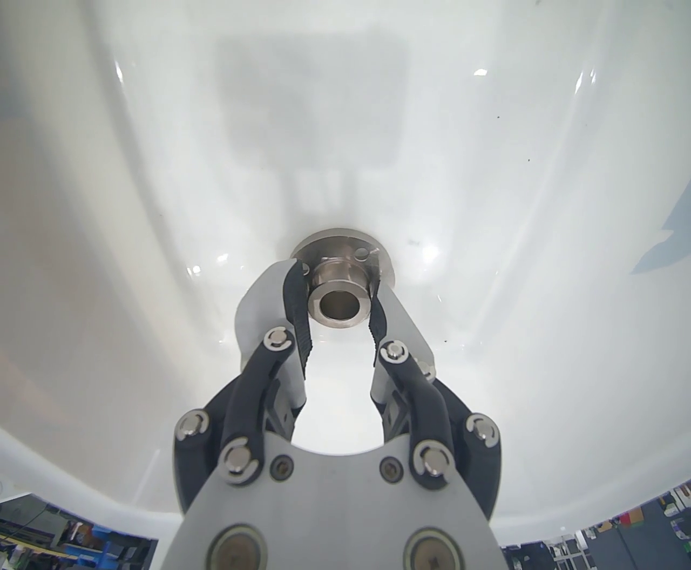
Measured from the camera, the spot at (186, 370) sits behind the spot at (262, 280) by 0.070 meters.
Measured from the camera, the farther of the spot at (394, 384) and the flanged metal bushing at pixel (346, 244) is the flanged metal bushing at pixel (346, 244).
The extra depth of the spot at (500, 139) over the spot at (369, 472) is 0.041 meters.
Looking through the camera, the spot at (200, 433) is about 0.069 meters away.
